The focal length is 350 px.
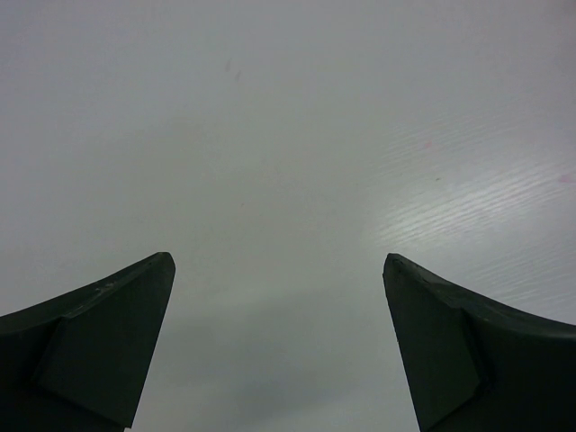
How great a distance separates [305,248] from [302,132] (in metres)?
0.108

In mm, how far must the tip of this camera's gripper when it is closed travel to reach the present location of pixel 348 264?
165

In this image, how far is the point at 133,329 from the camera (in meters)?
0.113

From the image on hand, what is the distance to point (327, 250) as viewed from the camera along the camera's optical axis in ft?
1.011

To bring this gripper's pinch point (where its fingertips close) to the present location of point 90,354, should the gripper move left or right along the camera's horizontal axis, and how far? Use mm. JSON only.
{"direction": "left", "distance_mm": 45}

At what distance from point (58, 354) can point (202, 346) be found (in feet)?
0.827

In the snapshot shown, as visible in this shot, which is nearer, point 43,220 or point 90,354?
point 90,354

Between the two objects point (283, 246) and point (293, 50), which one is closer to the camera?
point (283, 246)

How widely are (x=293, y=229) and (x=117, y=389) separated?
0.224m

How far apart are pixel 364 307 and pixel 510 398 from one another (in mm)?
235

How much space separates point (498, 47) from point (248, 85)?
0.755 ft

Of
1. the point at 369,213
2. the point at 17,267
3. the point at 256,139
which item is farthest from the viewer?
the point at 17,267

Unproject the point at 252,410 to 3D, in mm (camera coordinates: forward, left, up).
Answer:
(298, 33, -163)

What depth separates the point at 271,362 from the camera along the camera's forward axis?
0.990 ft

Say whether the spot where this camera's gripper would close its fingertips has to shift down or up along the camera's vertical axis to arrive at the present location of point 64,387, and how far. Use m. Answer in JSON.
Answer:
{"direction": "down", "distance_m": 0.022}

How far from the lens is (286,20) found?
1.145ft

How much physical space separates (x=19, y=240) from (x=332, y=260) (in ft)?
1.064

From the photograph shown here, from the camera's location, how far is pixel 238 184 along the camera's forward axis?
331mm

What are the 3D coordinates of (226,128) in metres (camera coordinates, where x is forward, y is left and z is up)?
(0.342, 0.063, 0.090)

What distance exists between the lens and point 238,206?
1.075ft

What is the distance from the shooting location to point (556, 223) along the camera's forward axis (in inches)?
11.06

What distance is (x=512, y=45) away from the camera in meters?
0.308

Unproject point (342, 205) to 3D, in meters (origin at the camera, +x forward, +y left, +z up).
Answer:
(0.312, -0.046, 0.013)

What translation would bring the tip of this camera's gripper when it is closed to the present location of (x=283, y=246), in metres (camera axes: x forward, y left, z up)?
(0.166, 0.000, -0.006)

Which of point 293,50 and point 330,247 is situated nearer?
point 330,247

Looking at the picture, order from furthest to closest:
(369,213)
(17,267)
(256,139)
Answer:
(17,267) > (256,139) > (369,213)

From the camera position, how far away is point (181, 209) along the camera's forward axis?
1.105 ft
